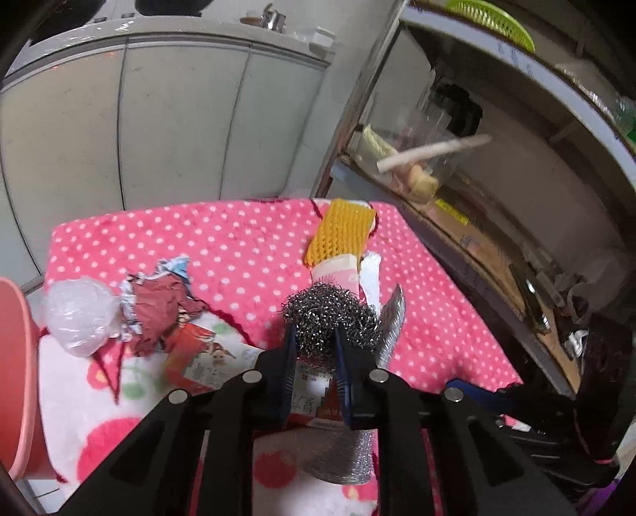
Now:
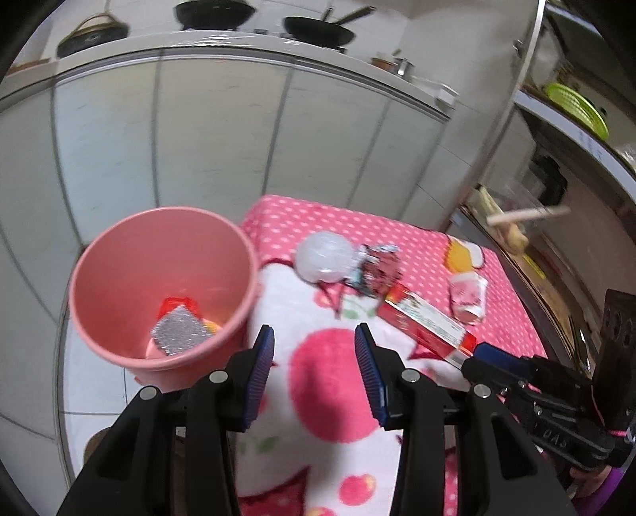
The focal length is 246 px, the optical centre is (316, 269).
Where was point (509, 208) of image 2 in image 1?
[406, 147]
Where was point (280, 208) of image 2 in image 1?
[62, 242]
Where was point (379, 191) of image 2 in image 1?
[255, 159]
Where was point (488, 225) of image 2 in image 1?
[379, 173]
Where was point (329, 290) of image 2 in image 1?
[105, 358]
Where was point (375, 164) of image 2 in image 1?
[243, 130]
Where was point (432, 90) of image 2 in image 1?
[305, 36]
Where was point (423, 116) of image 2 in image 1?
[295, 65]
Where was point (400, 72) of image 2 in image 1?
[270, 26]
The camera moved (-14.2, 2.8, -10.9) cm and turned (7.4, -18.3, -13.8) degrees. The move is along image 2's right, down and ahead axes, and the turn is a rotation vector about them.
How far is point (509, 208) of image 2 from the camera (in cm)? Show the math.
Match in image 1: (406, 147)
Lens distortion: too large to triangulate
Depth ≈ 48.6 cm
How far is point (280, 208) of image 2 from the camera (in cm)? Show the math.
Match in image 1: (62, 242)
Lens distortion: too large to triangulate
Depth ≈ 33.8 cm
